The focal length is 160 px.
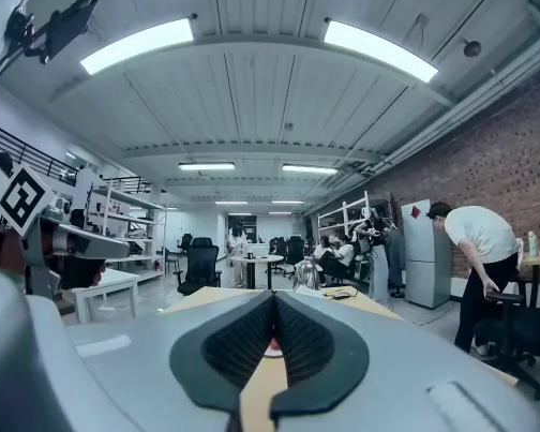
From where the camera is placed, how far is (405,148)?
2.006 metres

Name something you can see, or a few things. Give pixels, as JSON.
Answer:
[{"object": "apple", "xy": [272, 346]}]

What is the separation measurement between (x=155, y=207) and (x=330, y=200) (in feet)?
15.780

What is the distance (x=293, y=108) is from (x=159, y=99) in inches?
72.53

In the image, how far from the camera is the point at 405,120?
6.034 feet

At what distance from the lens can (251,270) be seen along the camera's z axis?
2759 millimetres

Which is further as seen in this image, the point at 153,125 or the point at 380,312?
the point at 153,125

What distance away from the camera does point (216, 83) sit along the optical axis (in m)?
1.563

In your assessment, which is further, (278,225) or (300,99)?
(278,225)

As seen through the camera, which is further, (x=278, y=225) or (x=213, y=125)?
(x=278, y=225)

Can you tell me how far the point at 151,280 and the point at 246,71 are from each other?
14.520 feet

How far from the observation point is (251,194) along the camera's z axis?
4889mm

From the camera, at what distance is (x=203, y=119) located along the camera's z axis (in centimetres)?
217.2

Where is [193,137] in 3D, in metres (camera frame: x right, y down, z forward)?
(-1.371, -1.377, 2.587)

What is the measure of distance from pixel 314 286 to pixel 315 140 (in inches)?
104.81

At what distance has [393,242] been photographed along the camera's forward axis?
220.5 centimetres

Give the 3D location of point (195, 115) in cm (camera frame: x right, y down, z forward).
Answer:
(-111.5, -147.7, 206.8)

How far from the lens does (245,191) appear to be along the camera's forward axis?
482.9cm
